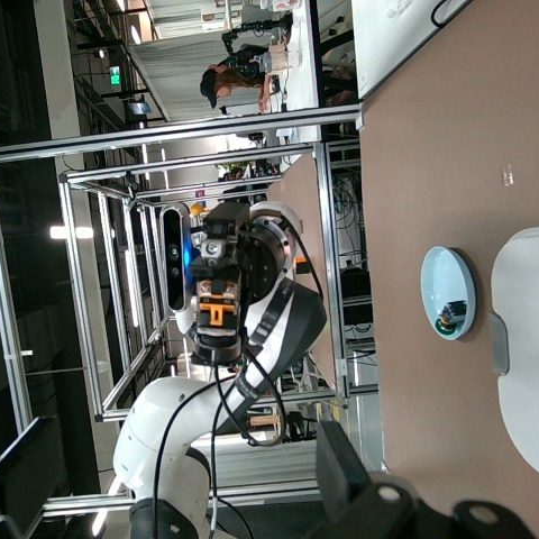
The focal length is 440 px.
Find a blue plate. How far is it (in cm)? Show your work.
Location: (446, 277)
Endpoints: (448, 248), (448, 339)
Size in pixels = 339 − 248 = 91 px
Physical size ≈ 17.6 cm
Depth = focal length × physical size / size in pixels = 440 × 17.6 / 91 = 85.1 cm
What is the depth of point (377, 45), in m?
1.088
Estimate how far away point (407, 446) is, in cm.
118.5
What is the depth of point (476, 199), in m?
0.732
